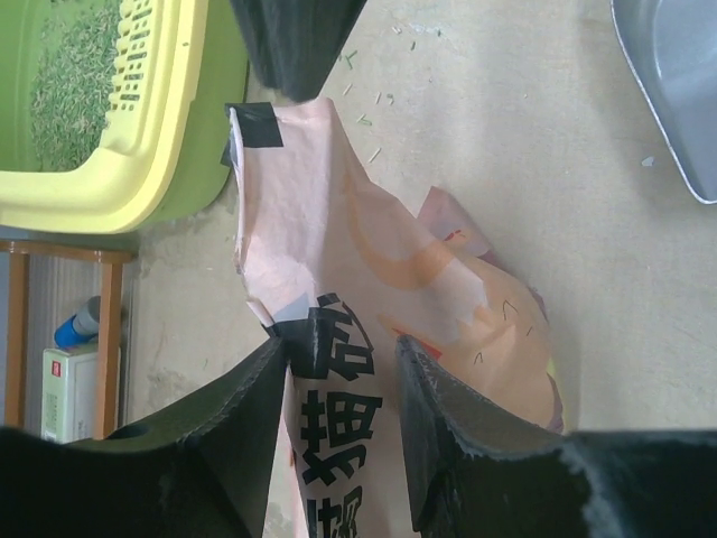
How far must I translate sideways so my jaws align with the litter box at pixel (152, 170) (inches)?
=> 4.9 to the left
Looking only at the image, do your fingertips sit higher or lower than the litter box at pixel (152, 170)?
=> lower
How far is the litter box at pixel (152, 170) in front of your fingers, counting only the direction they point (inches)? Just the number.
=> 6.0
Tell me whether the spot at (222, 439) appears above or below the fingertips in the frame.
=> below
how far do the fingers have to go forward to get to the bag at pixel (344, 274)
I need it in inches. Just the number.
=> 0.8
